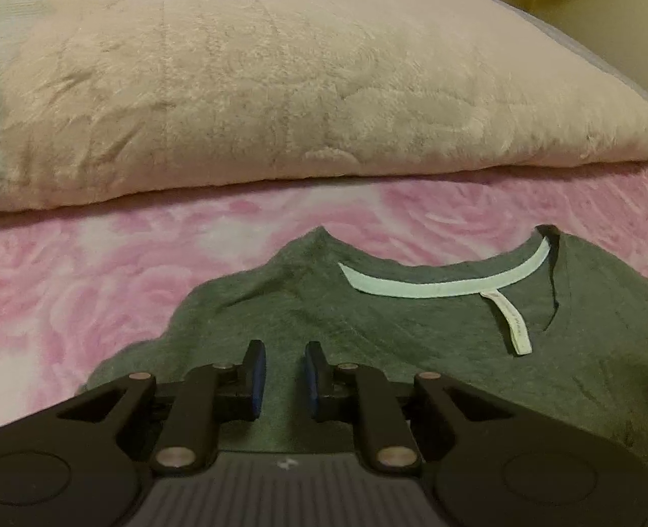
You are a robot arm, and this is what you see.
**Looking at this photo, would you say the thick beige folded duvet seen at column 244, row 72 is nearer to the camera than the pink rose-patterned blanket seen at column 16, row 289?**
nope

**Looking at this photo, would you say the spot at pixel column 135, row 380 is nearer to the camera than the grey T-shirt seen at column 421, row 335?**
yep

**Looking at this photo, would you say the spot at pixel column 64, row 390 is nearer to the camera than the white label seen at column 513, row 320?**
yep

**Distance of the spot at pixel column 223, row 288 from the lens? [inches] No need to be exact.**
I'd estimate 6in.

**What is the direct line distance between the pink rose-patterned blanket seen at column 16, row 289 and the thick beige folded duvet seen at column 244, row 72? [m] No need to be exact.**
0.17m

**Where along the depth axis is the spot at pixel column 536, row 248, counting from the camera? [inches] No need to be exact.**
I'd say 9in.

